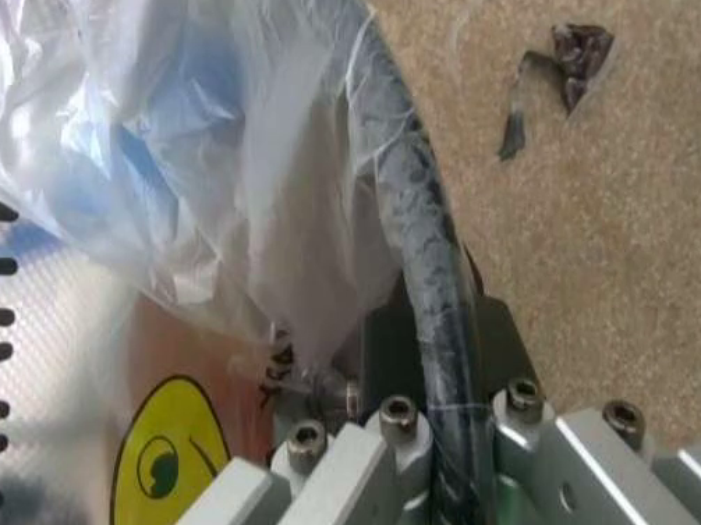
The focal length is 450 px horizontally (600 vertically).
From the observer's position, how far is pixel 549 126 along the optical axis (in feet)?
1.04

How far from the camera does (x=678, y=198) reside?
0.862 ft

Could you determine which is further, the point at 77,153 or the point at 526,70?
the point at 526,70

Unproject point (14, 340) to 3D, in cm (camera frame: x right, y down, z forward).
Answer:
(-13.3, 2.3, 18.3)

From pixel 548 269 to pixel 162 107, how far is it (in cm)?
25.6

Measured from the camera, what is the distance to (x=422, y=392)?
9.7 cm

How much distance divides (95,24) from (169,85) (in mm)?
24

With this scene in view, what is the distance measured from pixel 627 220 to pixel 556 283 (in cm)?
5.3

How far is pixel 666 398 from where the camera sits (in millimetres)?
253

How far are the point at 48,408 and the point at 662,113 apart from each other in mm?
349

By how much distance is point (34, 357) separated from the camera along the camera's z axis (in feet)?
0.61

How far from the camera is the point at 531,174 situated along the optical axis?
0.32 metres

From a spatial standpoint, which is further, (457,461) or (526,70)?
(526,70)

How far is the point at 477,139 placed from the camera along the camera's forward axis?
0.35m

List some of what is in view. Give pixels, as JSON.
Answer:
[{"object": "garbage bag", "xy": [198, 159]}]

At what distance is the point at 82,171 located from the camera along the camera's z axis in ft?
0.53

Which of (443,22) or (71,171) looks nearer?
(71,171)

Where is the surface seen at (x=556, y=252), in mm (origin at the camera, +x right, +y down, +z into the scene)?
(143, -5, 304)
